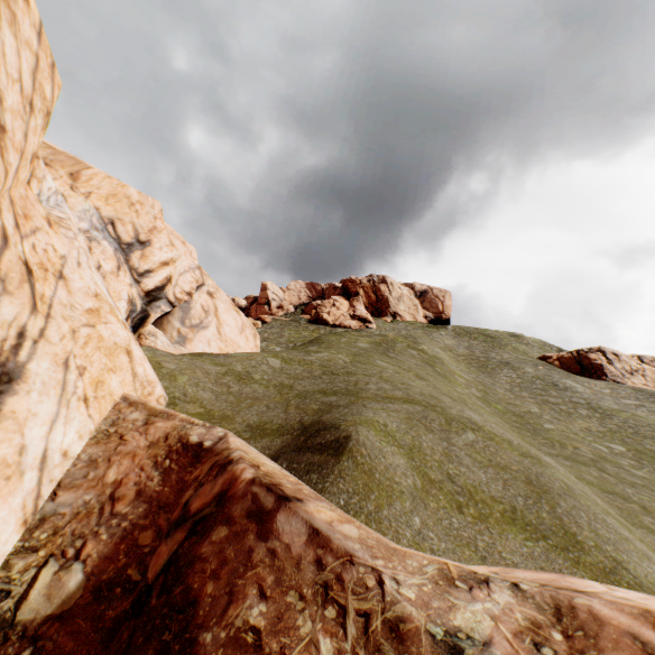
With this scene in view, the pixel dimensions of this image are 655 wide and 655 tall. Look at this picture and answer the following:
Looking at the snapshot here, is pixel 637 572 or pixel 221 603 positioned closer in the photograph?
pixel 221 603

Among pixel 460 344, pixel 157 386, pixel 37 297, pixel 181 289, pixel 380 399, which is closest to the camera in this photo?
pixel 37 297

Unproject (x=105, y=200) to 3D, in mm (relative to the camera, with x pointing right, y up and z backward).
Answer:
(-9090, 5241, -14634)

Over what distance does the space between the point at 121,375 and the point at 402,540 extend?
25.3 ft

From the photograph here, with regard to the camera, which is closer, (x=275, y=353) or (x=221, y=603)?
(x=221, y=603)

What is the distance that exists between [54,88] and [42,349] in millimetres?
4876

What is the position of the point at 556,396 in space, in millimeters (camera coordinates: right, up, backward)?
(20409, -6098, -32023)

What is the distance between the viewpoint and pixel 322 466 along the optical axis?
25.1 feet

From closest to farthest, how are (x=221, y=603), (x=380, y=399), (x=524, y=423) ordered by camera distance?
1. (x=221, y=603)
2. (x=380, y=399)
3. (x=524, y=423)

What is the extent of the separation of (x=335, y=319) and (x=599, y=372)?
40675 millimetres

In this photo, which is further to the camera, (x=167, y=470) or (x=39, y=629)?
(x=167, y=470)

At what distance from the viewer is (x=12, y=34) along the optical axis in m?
4.86

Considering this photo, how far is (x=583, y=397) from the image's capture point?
105 feet

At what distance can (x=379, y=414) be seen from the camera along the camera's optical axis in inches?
412

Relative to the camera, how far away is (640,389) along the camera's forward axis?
42173mm

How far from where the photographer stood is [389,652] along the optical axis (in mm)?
3428

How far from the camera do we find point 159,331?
16.9 metres

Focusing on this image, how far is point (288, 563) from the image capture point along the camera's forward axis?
4069 mm

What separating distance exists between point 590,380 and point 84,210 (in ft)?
177

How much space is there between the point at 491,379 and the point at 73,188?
117 feet

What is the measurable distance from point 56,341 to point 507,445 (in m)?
11.4

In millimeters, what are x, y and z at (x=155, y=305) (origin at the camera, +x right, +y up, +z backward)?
(-7573, 980, -15803)

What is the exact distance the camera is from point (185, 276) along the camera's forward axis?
1890 cm
